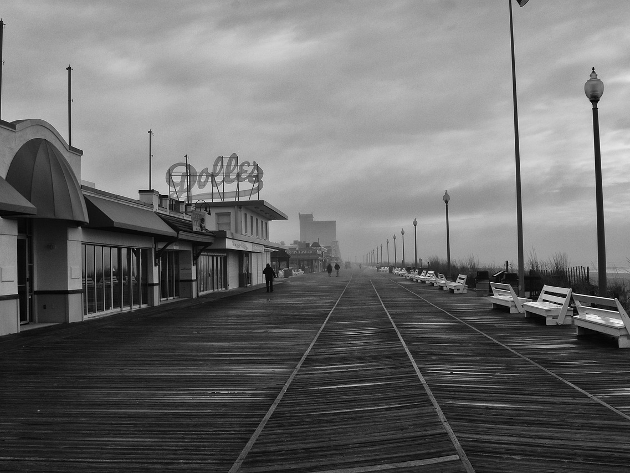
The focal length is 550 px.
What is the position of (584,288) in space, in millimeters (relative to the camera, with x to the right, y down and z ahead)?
(9329, 1803, 19165)

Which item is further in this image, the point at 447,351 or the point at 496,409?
the point at 447,351

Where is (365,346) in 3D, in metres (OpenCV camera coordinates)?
(0.98, 2.14, 10.70)

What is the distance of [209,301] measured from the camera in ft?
81.3

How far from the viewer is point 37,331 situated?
1389 centimetres

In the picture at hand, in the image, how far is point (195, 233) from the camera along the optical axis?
26.4 metres

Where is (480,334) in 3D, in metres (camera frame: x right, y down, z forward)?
(3.69, 2.18, 12.33)

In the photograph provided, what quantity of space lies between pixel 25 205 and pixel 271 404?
29.0 feet

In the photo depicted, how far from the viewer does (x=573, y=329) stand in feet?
41.0

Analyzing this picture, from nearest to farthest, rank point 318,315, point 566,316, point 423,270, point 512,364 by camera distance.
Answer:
1. point 512,364
2. point 566,316
3. point 318,315
4. point 423,270

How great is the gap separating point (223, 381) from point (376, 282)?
38141 millimetres

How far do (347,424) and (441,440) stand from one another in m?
1.02

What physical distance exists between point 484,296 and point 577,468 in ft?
66.6

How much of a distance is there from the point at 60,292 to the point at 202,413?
11369 mm

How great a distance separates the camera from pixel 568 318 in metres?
13.3

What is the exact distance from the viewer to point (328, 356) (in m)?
9.80

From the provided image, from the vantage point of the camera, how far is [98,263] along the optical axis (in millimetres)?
18248

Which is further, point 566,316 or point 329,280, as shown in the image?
point 329,280

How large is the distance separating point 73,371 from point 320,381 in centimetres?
401

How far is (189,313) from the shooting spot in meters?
19.1

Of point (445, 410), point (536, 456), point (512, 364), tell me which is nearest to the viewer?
point (536, 456)

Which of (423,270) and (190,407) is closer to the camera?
(190,407)

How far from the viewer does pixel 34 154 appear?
14.3 meters
